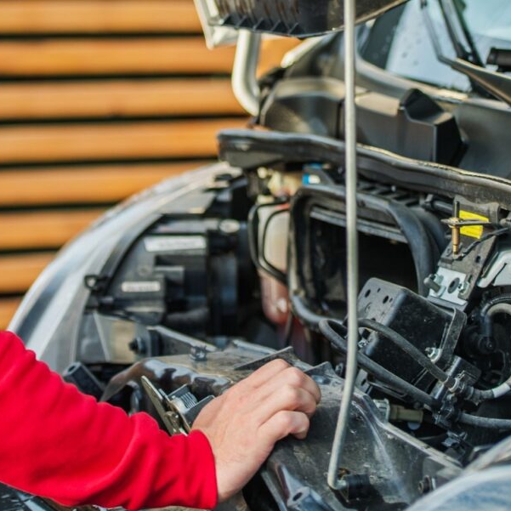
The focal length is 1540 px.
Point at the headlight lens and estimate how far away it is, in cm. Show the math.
Position in the image: (88, 258)
Edge pixels: (24, 341), (217, 164)
Size in pixels = √((217 - 24)² + (341 - 164)²) = 262 px
Actual size ≈ 44.1 cm
Distance = focal length · actual size / size in pixels = 1540 · 44.1 / 262 = 259.2 cm
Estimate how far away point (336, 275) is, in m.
2.345
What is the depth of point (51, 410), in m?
1.673
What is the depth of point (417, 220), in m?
2.003
